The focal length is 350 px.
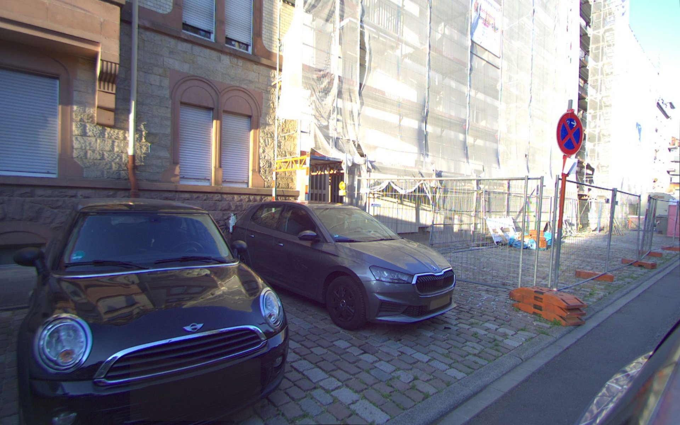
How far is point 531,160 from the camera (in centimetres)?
1668

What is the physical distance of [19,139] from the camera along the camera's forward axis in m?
6.38

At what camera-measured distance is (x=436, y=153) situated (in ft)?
46.5

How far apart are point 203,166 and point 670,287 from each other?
10346 millimetres

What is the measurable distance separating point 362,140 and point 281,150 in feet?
9.96

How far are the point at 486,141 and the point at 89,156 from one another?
51.5 ft

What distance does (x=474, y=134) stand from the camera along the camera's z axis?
15985mm

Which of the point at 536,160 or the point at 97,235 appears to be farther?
the point at 536,160

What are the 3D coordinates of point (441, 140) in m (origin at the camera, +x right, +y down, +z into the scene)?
(4.28, -2.64, 14.18)

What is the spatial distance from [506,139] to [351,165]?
362 inches

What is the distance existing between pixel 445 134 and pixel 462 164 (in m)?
1.74

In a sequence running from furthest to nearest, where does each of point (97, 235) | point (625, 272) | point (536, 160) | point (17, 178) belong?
point (536, 160) → point (625, 272) → point (17, 178) → point (97, 235)

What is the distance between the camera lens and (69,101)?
671cm

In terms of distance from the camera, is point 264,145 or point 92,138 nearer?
point 92,138

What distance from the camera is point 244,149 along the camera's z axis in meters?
9.20

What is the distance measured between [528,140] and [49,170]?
17632 mm

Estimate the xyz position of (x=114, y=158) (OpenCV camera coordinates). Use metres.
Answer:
(-4.52, -0.99, 7.18)

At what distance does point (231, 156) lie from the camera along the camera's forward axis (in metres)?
9.00

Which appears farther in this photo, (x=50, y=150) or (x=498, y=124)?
(x=498, y=124)

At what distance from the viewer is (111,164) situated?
7.14 meters

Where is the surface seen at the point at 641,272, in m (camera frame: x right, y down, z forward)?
(7.54, 1.52, 8.65)

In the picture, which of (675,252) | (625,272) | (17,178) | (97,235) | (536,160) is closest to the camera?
(97,235)

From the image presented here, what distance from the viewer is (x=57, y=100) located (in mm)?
6724
